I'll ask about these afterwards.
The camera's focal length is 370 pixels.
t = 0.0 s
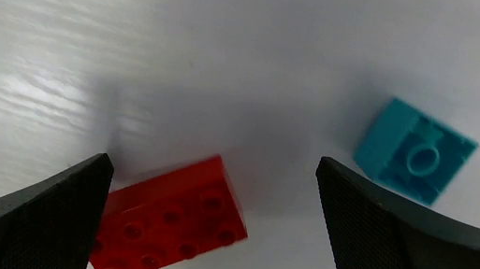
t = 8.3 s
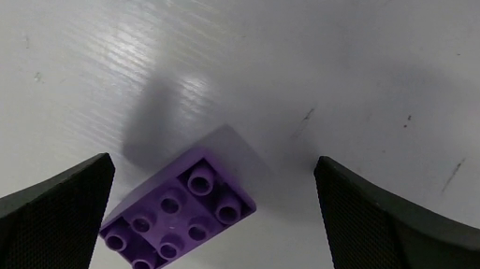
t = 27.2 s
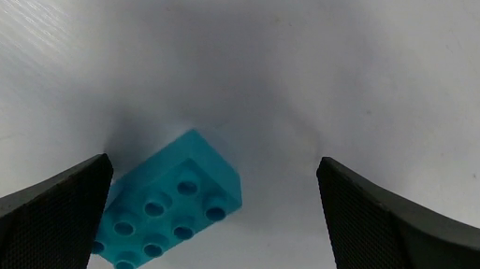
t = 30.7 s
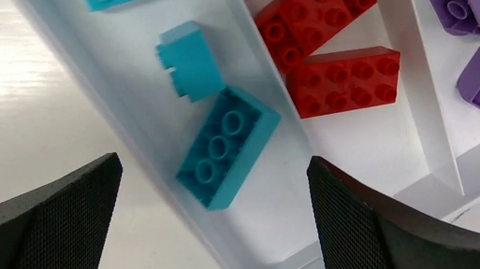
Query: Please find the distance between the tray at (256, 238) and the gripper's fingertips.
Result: 0.127 m.
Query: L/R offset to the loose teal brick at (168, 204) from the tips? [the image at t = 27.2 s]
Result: Left 0.014 m.
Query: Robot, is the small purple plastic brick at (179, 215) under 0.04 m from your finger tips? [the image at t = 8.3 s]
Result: Yes.
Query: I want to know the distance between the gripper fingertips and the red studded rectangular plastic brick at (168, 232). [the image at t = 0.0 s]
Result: 0.033 m.
